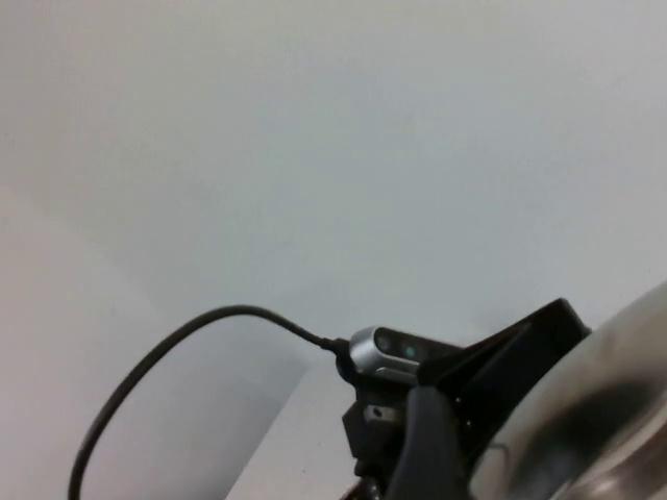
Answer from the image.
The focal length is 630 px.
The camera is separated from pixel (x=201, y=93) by 0.832 m.
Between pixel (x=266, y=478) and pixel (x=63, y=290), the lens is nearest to pixel (x=266, y=478).
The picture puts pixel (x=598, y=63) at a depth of 0.539 m.
